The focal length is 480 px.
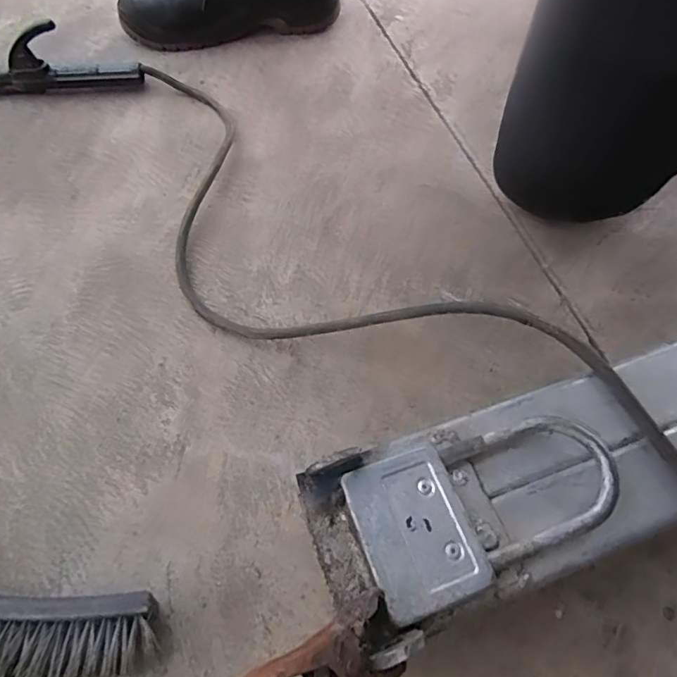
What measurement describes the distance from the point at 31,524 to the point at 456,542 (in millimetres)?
304

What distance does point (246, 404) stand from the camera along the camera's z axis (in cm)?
40.8

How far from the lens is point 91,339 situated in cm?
42.1

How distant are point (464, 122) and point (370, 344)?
1.062 feet

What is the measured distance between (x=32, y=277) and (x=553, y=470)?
470 millimetres

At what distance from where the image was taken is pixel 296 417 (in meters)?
0.406

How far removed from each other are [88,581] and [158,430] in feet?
0.363

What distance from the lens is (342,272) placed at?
469 millimetres

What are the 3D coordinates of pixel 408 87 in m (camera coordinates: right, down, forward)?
(0.090, -0.325, 0.598)

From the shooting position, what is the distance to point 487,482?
31.4cm

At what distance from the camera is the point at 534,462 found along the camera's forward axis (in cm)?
32.1

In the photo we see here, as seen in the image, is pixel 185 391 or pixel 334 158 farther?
pixel 334 158

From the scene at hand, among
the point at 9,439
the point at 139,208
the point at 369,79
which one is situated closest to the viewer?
the point at 9,439

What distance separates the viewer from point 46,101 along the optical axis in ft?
1.787

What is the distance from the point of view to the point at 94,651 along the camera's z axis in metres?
0.301

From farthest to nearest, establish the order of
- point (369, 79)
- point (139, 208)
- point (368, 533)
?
point (369, 79), point (139, 208), point (368, 533)

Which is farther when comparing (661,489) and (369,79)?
(369,79)

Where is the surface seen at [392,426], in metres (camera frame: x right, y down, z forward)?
(0.043, 0.071, 0.408)

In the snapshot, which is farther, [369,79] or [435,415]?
[369,79]

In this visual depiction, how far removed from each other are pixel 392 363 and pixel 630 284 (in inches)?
9.92

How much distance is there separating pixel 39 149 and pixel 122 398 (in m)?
0.330

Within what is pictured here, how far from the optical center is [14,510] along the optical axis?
14.15 inches

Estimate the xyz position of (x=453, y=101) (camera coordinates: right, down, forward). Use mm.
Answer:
(143, -299, 587)
